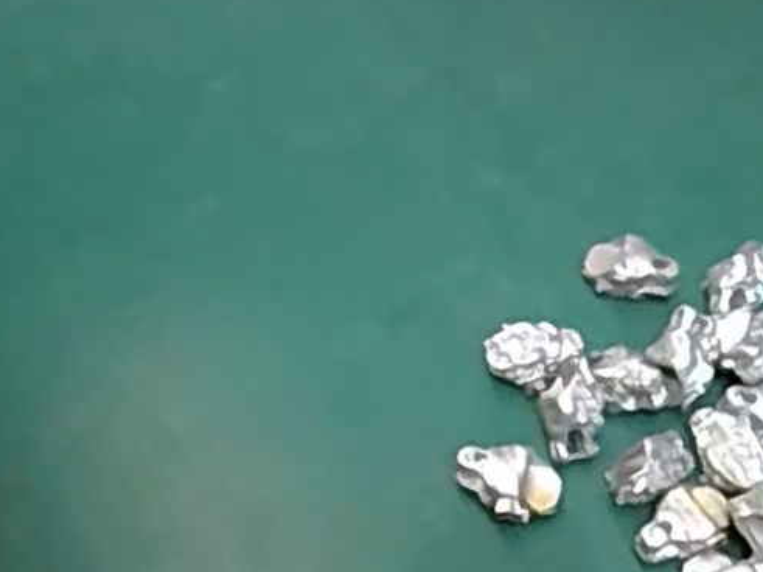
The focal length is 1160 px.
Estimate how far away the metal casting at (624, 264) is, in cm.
32.7
